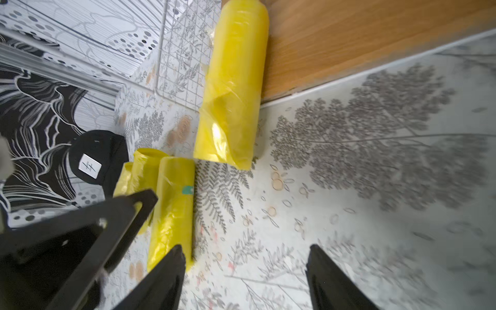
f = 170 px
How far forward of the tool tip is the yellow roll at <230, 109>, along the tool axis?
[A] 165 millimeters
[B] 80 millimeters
[B]
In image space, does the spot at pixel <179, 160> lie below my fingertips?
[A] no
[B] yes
[A]
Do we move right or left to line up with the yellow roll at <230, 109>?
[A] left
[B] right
[A]
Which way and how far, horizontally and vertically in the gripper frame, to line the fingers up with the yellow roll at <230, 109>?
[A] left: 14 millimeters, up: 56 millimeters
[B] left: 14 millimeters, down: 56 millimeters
[A]
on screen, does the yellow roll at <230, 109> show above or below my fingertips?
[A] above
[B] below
[A]
